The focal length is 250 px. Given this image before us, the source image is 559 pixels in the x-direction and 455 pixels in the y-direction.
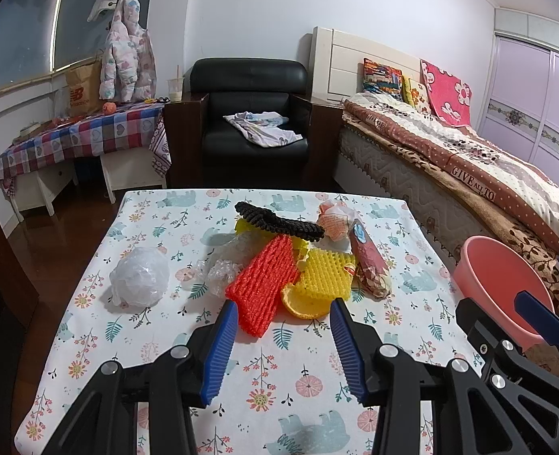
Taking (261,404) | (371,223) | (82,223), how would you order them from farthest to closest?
(82,223) → (371,223) → (261,404)

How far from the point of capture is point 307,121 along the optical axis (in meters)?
1.214

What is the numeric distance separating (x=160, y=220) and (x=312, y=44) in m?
1.831

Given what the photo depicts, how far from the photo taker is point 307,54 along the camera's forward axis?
156.1cm

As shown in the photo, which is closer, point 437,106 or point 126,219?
point 126,219

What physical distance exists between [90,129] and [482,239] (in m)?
1.556

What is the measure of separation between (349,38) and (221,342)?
2.059 metres

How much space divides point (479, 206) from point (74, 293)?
879 mm

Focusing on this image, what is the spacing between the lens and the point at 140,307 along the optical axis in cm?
22.3

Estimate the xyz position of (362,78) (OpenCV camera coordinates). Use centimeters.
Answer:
(63.1, -116.8, 159.5)

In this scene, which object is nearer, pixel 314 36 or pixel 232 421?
pixel 232 421

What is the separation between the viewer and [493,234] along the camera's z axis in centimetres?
48.0

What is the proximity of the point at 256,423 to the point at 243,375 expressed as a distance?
45 mm

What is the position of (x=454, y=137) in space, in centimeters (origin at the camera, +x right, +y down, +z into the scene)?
(74.8, -40.2, 82.5)

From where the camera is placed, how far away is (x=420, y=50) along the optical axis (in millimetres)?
1545

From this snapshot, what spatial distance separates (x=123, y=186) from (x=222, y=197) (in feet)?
3.861

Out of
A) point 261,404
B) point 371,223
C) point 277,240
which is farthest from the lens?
point 371,223

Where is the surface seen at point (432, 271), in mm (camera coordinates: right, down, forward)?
(219, 60, 303)

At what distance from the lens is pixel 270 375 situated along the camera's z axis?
183mm

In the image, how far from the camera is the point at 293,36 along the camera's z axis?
145.4cm

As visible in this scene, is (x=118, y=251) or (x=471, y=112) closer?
(x=118, y=251)

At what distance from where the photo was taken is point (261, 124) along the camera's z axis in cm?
124.5

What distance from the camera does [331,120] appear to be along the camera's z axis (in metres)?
1.198
